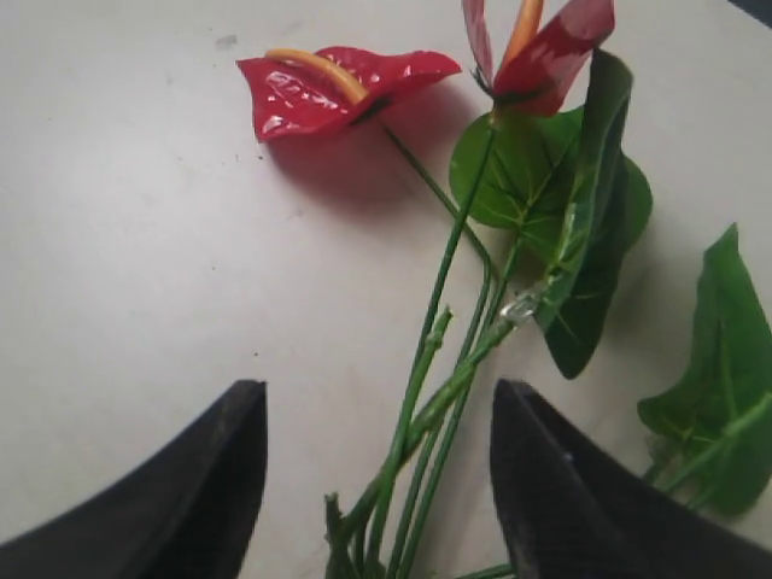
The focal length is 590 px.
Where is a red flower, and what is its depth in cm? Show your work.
Location: (306, 93)
Edges: (253, 97), (460, 69)
Apparent size = sqrt((460 - 253)^2 + (97 - 69)^2) = 209 px
Real size: about 8.6 cm
Distance from the camera = focal length * real size / apparent size = 590 * 8.6 / 209 = 24.3 cm
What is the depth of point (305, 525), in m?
0.203
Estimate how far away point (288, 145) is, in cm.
25.9
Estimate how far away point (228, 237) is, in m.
0.244
